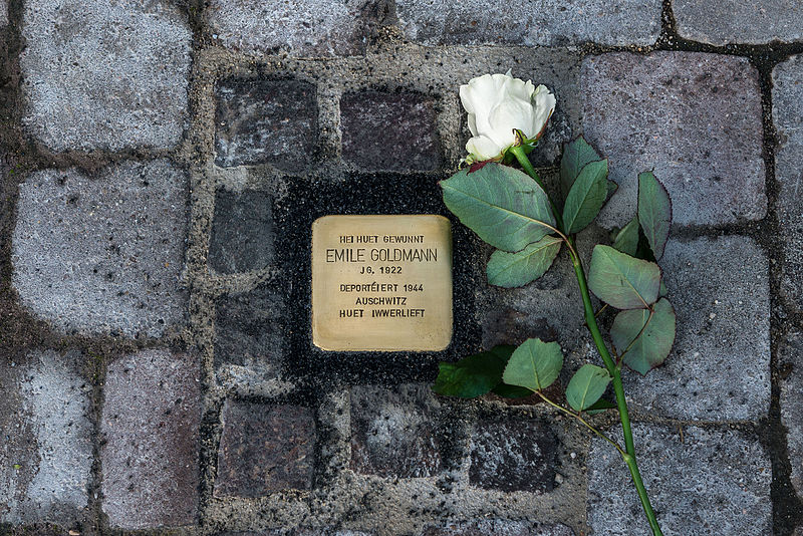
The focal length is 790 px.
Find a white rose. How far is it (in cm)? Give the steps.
Location: (503, 112)
Edge pixels: (466, 144), (546, 88)
Apparent size = √((546 - 466)² + (144 - 88)²) = 98 px
Real size ≈ 6.4 cm
Distance from the camera = focal length · real size / apparent size = 790 · 6.4 / 98 = 51.6 cm
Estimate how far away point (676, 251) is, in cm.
56.6
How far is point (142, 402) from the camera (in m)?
0.580
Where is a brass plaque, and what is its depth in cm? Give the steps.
Location: (381, 283)
Edge pixels: (312, 282), (451, 283)
Apparent size = √((451 - 312)² + (283 - 282)²) = 139 px
Real size ≈ 9.9 cm
Distance from the camera = focal length · real size / apparent size = 790 · 9.9 / 139 = 56.3 cm
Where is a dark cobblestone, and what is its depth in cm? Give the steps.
Location: (265, 450)
Edge pixels: (215, 480), (314, 421)
Apparent size = √((314 - 215)² + (480 - 421)²) = 115 px
Real size ≈ 8.4 cm
Distance from the camera = focal length · real size / apparent size = 790 · 8.4 / 115 = 57.7 cm
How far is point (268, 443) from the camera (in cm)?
57.2
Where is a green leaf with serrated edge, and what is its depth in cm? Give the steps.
Location: (500, 206)
Edge pixels: (441, 181), (553, 229)
Apparent size = √((553 - 441)² + (229 - 181)²) = 122 px
Real size ≈ 7.8 cm
Distance from the camera = focal length · real size / apparent size = 790 · 7.8 / 122 = 50.5 cm
